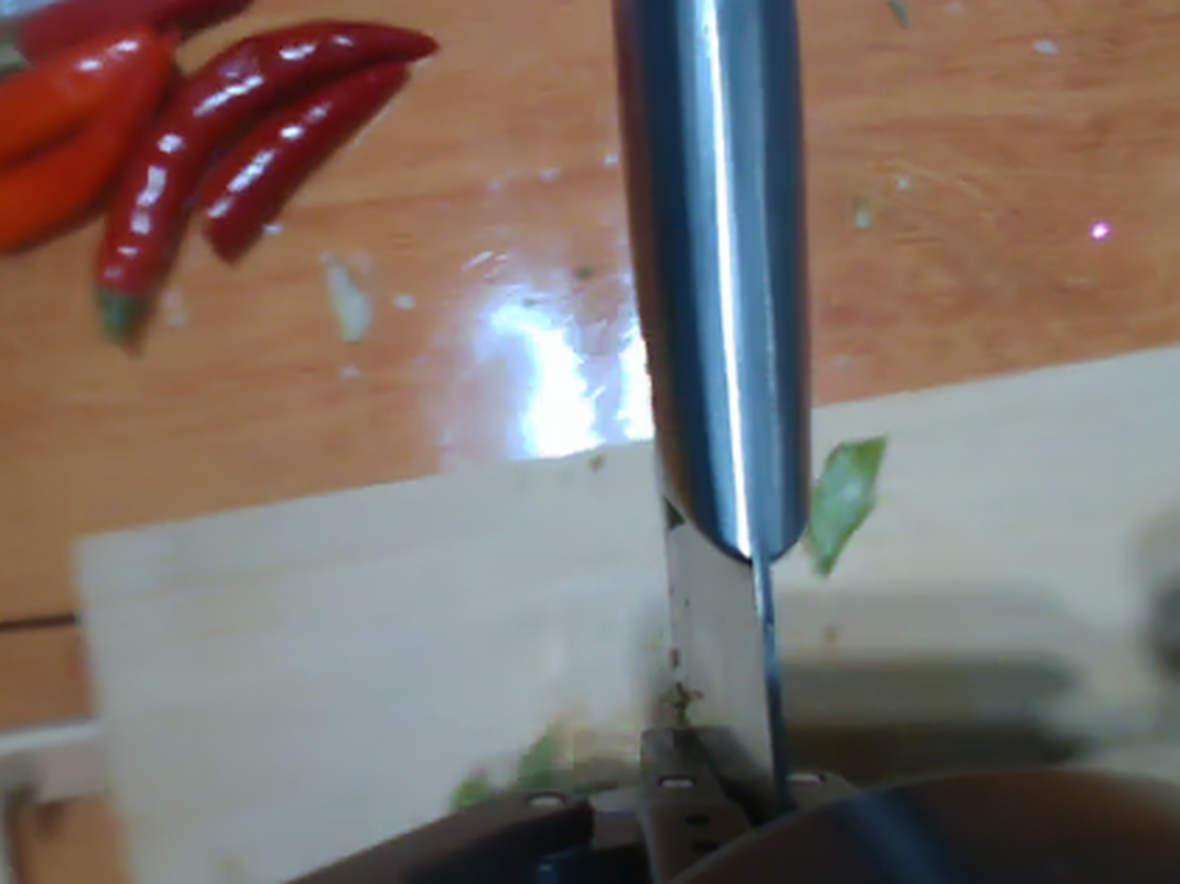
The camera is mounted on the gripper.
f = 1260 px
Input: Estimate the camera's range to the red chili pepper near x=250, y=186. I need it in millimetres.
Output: 330 mm
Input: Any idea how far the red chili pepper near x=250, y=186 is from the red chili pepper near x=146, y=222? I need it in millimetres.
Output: 29 mm
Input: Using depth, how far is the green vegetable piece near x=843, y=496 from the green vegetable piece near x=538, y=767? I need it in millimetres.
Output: 98 mm
